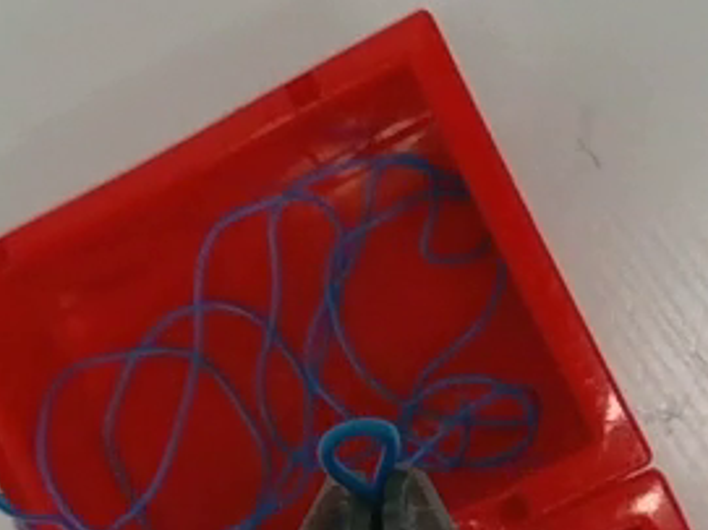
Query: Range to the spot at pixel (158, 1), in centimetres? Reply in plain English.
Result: In camera coordinates, the spot at pixel (158, 1) has a depth of 36.8 cm.
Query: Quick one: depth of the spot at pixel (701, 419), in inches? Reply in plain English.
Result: Relative to the camera, the spot at pixel (701, 419) sits at a depth of 13.0 in.
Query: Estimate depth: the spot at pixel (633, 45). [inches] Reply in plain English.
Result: The distance from the camera to the spot at pixel (633, 45) is 13.3 in.
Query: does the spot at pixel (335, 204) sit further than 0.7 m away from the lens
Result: no
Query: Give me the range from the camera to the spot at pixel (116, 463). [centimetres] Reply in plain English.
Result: From the lens, the spot at pixel (116, 463) is about 35.7 cm away.
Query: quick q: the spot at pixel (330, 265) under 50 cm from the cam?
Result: yes
